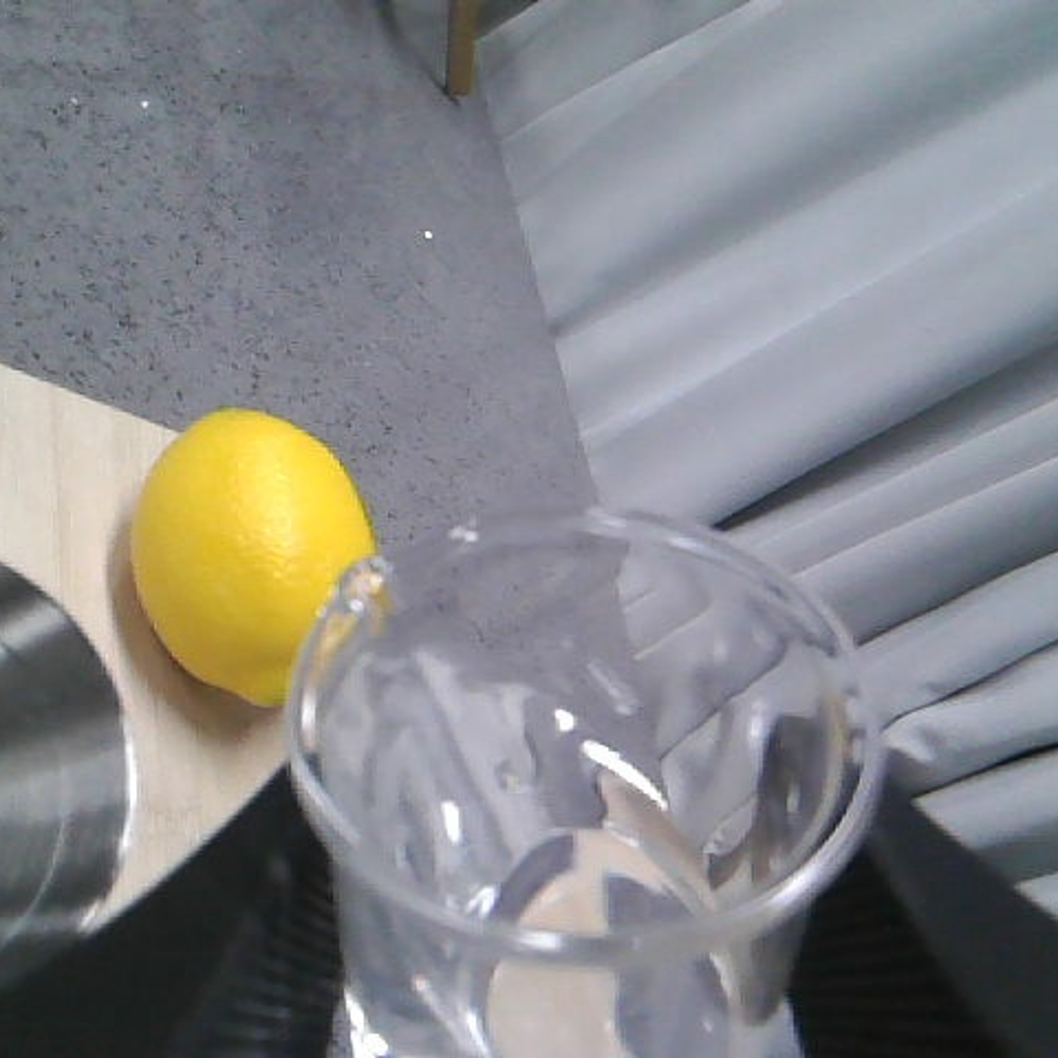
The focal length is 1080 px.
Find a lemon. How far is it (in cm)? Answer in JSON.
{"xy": [252, 519], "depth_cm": 29.0}
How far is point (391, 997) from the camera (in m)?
0.090
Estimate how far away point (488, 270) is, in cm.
71.3
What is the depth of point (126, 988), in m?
0.069
